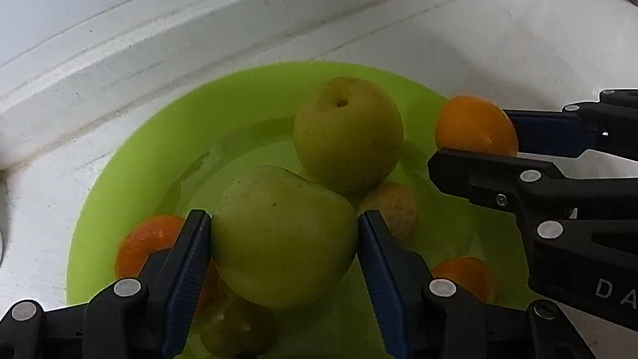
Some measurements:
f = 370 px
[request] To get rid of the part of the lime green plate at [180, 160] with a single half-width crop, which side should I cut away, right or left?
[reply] left
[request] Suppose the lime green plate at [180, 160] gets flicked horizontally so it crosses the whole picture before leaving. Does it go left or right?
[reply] right
